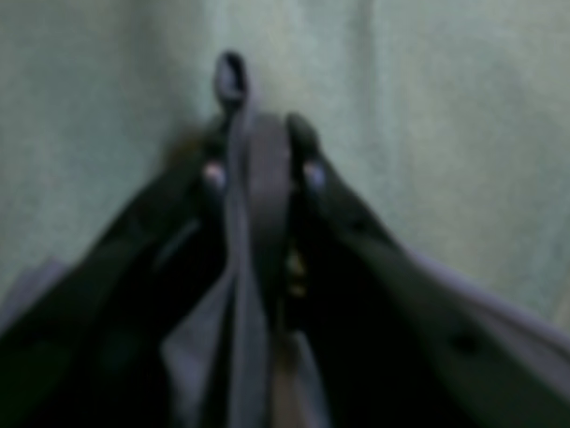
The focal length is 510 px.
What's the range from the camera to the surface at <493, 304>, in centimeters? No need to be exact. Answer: 13
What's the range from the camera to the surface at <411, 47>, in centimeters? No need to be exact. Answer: 13
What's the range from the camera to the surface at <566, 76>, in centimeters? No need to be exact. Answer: 14
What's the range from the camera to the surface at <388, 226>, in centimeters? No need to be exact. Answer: 13
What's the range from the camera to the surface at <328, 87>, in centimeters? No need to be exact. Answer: 13
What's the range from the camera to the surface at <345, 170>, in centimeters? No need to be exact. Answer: 13
